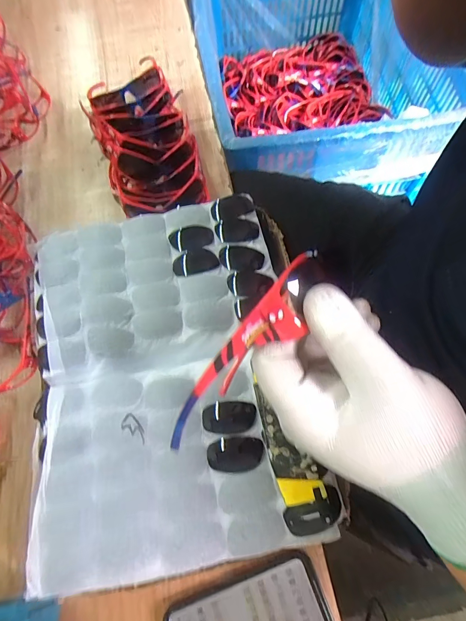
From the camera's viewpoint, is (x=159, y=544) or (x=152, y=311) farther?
(x=152, y=311)

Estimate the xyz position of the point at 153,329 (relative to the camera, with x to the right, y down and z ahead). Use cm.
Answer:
(-9.2, 2.2, 39.8)

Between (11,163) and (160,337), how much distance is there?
17.56 inches

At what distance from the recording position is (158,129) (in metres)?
0.52

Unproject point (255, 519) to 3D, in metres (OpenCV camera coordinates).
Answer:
(0.021, 0.196, 0.324)

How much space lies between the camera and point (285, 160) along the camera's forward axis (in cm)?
63.4

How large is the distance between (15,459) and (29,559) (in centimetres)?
15.4

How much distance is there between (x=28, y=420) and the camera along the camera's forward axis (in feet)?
1.47

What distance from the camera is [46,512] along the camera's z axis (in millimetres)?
325

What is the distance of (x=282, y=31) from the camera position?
3.615 feet

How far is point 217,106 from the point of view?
63.6 centimetres

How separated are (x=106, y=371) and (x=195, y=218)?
0.22 m

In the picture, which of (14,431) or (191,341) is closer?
(191,341)

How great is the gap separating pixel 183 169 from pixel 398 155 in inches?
16.93

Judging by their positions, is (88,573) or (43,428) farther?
(43,428)

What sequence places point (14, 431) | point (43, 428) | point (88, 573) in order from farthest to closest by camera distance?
1. point (14, 431)
2. point (43, 428)
3. point (88, 573)

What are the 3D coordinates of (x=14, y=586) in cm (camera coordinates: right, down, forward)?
(-24.3, 30.7, 38.3)

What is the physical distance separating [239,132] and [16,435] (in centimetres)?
87.3

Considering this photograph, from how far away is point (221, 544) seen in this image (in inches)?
12.37

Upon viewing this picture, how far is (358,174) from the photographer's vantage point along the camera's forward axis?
689 mm

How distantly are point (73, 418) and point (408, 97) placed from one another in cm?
100.9

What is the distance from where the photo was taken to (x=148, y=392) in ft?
1.22

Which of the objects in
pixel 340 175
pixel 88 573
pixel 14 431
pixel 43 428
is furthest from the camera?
pixel 340 175
